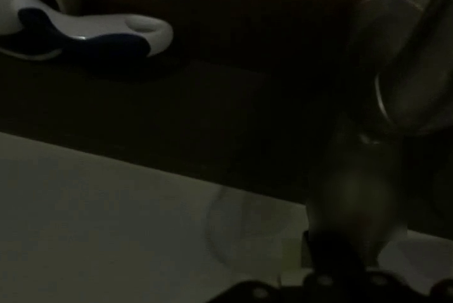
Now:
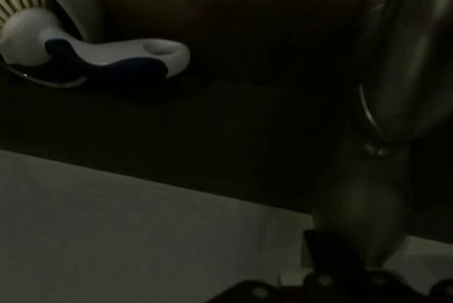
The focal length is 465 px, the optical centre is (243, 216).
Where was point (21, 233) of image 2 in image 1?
out of view
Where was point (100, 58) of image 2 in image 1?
[79, 32]
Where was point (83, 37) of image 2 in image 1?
[61, 8]
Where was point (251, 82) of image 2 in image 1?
[233, 65]
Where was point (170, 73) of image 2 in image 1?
[152, 51]
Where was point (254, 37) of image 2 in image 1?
[240, 20]
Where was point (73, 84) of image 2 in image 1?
[44, 57]
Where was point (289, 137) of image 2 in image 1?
[271, 123]
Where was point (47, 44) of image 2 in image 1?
[20, 12]
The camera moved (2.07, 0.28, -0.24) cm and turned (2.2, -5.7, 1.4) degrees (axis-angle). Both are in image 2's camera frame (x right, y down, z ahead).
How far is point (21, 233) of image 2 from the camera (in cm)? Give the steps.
Same point in image 1: out of view, so can't triangulate
Estimated depth: about 38.8 cm
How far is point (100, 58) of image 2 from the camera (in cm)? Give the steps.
Same point in image 1: (79, 32)
Lens distortion: small
With the camera's turn undone = (79, 32) rotated by (-2.2, 5.7, -1.4) degrees = (127, 61)
Parallax in x = 127 - 100 = 27 px
Pixels from centre = 127 - 243 = -116 px
Depth = (focal length * move right - pixels from centre * move ahead) / parallax = (465 * 2.07 - (-116) * (-0.24)) / 27 = (962.55 - 27.84) / 27 = 934.71 / 27 = 34.6 cm
